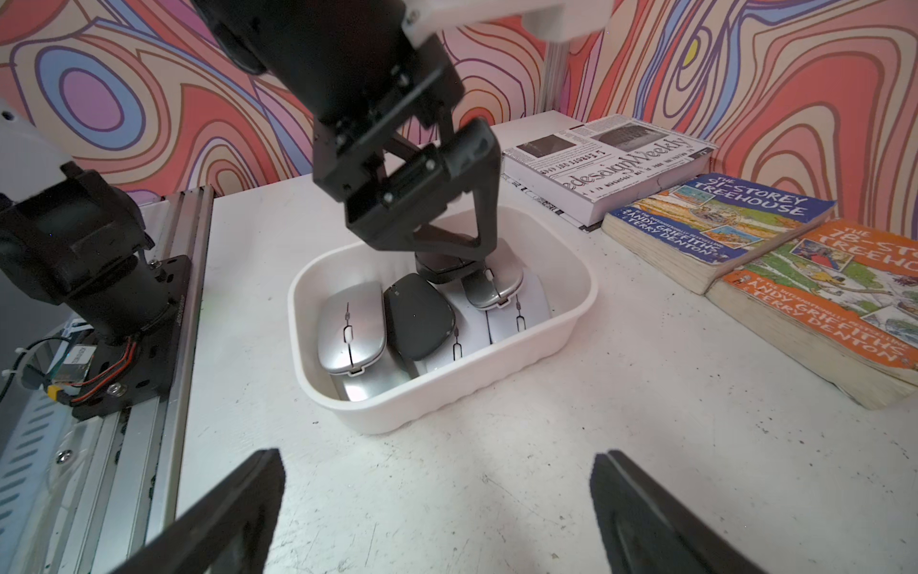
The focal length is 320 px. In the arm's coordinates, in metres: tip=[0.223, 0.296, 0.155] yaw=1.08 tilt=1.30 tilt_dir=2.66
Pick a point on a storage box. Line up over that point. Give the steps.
Storage box: pixel (352, 266)
Going straight down, the gripper lands at: (449, 570)
Error right in the image ≈ -0.100 m
Error up in the image ≈ 0.225 m
Image right, in the arm's axes = (cos(yaw), sin(yaw)) = (cos(1.08), sin(1.08)) = (0.471, 0.882)
Image up, in the arm's axes = (-sin(yaw), cos(yaw)) = (-0.882, 0.471)
Move = error right × image right + error up × image up = -0.100 × (0.471, 0.882) + 0.225 × (-0.882, 0.471) = (-0.246, 0.018) m
New position = tip + move = (0.223, 0.296) + (-0.246, 0.018) = (-0.023, 0.314) m
Length of the move = √((-0.246)² + 0.018²) = 0.247 m
Lined up to begin with (within 0.02 m)? 0.247 ≥ 0.02, so no
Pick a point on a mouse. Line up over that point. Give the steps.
Mouse: pixel (527, 312)
Going straight down, the gripper lands at: (449, 570)
Error right in the image ≈ 0.073 m
Error up in the image ≈ 0.168 m
Image right, in the arm's axes = (cos(yaw), sin(yaw)) = (cos(1.08), sin(1.08)) = (0.471, 0.882)
Image up, in the arm's axes = (-sin(yaw), cos(yaw)) = (-0.882, 0.471)
Move = error right × image right + error up × image up = 0.073 × (0.471, 0.882) + 0.168 × (-0.882, 0.471) = (-0.114, 0.144) m
New position = tip + move = (0.223, 0.296) + (-0.114, 0.144) = (0.109, 0.440) m
Length of the move = √((-0.114)² + 0.144²) = 0.184 m
Lined up to begin with (within 0.02 m)? 0.184 ≥ 0.02, so no
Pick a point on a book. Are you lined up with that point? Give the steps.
Book: pixel (808, 303)
Going straight down, the gripper lands at: (449, 570)
Error right in the image ≈ 0.312 m
Error up in the image ≈ 0.162 m
Image right, in the arm's axes = (cos(yaw), sin(yaw)) = (cos(1.08), sin(1.08)) = (0.471, 0.882)
Image up, in the arm's axes = (-sin(yaw), cos(yaw)) = (-0.882, 0.471)
Move = error right × image right + error up × image up = 0.312 × (0.471, 0.882) + 0.162 × (-0.882, 0.471) = (0.004, 0.351) m
New position = tip + move = (0.223, 0.296) + (0.004, 0.351) = (0.227, 0.647) m
Length of the move = √(0.004² + 0.351²) = 0.351 m
Lined up (within 0.02 m)? 0.351 ≥ 0.02, so no
